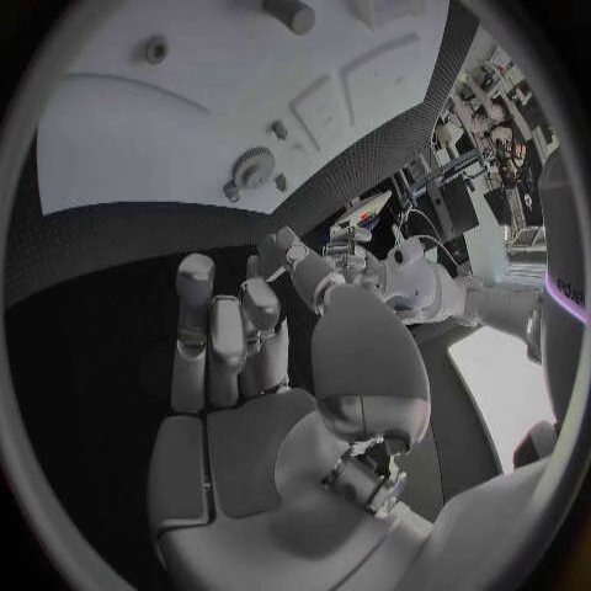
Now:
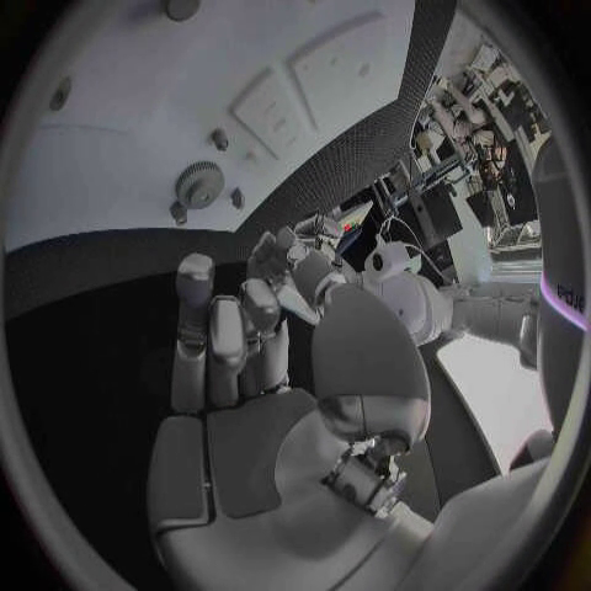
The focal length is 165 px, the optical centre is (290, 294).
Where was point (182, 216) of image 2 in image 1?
[235, 194]
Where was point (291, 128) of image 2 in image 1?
[334, 125]
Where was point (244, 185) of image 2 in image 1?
[289, 171]
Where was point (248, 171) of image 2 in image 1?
[293, 159]
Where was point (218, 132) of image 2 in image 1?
[279, 123]
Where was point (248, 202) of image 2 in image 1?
[289, 186]
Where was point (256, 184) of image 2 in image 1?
[299, 170]
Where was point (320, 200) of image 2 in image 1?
[346, 187]
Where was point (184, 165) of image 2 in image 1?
[244, 149]
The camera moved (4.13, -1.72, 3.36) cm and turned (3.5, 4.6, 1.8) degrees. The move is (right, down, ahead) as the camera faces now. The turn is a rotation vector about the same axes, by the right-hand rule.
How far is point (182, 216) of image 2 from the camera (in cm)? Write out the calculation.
Same point in image 1: (235, 194)
Lens distortion: too large to triangulate
Depth by eye ≈ 17.4 cm
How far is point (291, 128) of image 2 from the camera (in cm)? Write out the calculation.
Same point in image 1: (334, 125)
Lens distortion: too large to triangulate
Depth by eye ≈ 16.8 cm
